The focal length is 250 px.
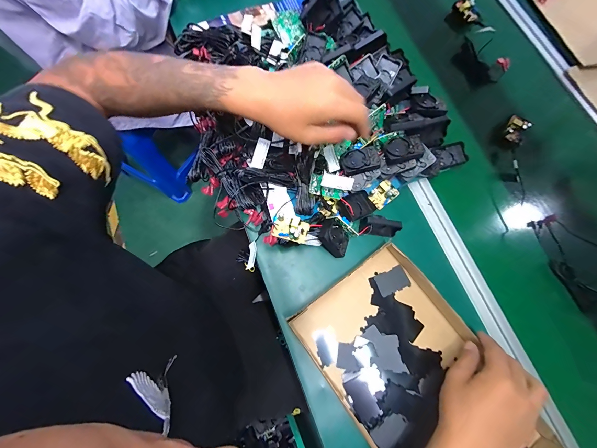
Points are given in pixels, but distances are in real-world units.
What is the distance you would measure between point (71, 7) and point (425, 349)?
0.832 metres

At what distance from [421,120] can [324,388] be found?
1.451 ft

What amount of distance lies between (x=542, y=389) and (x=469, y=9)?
0.726m

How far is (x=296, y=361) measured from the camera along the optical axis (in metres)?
0.371

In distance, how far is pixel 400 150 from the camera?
40.2cm

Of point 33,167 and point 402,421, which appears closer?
point 33,167

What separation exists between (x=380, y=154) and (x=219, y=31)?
385mm

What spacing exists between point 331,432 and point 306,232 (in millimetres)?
281

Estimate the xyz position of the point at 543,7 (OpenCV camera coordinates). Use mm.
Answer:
(573, -506, 588)

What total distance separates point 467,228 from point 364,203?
0.423 metres

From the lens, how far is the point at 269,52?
1.625 feet

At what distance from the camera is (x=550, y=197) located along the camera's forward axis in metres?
0.762

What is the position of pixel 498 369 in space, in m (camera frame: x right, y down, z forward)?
(0.235, 0.171, 0.295)

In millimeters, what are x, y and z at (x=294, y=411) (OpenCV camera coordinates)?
(-7, 388, 520)

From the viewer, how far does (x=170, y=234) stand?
123.6 cm

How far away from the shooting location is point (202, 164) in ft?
1.388

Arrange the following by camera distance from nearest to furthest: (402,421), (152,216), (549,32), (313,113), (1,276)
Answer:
(1,276)
(313,113)
(402,421)
(549,32)
(152,216)

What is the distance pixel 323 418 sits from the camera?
0.354m

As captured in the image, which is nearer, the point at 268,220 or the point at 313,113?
the point at 313,113

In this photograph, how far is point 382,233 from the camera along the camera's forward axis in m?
0.429

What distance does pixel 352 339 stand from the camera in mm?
377

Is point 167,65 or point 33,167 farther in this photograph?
point 167,65

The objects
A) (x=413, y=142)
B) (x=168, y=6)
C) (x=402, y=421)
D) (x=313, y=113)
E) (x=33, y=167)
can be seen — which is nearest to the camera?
(x=33, y=167)
